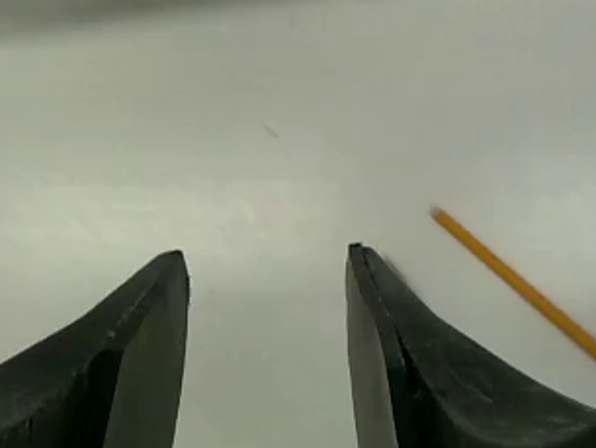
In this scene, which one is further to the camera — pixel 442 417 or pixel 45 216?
pixel 45 216

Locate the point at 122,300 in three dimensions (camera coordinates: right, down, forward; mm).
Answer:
(-25, 11, 113)

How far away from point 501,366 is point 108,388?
4.4 cm

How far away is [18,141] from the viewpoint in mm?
308

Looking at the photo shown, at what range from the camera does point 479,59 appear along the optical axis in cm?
27.9

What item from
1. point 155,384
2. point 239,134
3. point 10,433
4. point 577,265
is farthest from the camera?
point 239,134

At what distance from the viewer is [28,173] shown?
0.306m

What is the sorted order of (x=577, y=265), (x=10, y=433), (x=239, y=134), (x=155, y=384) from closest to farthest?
1. (x=10, y=433)
2. (x=155, y=384)
3. (x=577, y=265)
4. (x=239, y=134)

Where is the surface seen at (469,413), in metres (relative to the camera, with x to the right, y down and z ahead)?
(0.016, 0.018, 0.073)

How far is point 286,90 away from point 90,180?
3.32 inches

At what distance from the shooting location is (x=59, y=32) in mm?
308

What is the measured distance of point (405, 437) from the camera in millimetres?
80

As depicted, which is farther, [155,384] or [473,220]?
[473,220]

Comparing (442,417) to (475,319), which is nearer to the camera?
(442,417)

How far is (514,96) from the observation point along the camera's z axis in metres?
0.276

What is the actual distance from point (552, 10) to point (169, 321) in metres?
0.209

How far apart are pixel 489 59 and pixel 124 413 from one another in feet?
0.729

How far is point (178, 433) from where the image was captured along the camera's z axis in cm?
28.9

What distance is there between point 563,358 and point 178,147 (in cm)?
15.9

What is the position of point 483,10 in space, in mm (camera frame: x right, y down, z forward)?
(68, -78, 279)

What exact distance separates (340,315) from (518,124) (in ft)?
0.307

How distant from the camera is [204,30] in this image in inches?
11.71

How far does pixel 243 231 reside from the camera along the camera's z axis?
0.290 m
